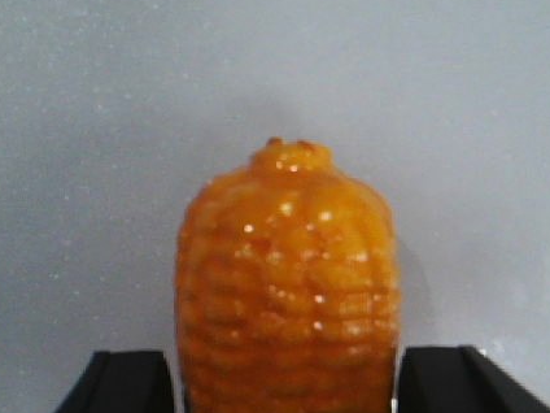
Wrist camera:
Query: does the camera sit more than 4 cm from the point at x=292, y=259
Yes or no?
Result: Yes.
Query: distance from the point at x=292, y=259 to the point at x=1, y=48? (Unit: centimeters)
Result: 9.2 cm.
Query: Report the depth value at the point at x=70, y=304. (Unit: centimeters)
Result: 15.3 cm.
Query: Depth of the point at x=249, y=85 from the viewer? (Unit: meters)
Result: 0.152 m.
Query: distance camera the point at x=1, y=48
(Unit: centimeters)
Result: 15.1 cm.
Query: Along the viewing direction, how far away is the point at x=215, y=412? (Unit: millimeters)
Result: 109 mm.
